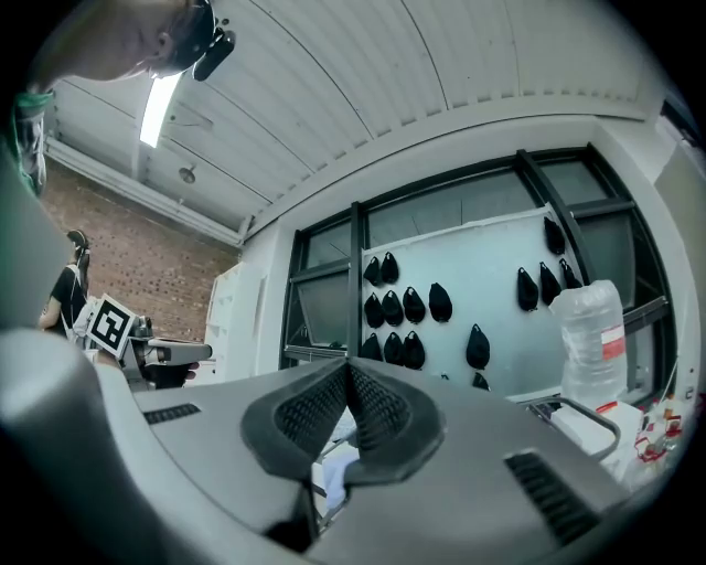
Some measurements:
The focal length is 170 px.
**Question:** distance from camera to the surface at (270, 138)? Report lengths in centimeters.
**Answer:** 124.4 centimeters

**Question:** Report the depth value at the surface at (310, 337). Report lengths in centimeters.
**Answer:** 188.4 centimeters

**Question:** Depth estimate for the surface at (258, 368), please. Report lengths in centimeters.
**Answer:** 141.1 centimeters

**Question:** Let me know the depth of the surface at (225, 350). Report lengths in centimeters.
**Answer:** 121.4 centimeters

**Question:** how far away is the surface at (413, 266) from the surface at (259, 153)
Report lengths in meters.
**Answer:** 1.884 meters

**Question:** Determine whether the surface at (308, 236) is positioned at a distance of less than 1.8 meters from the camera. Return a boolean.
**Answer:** false

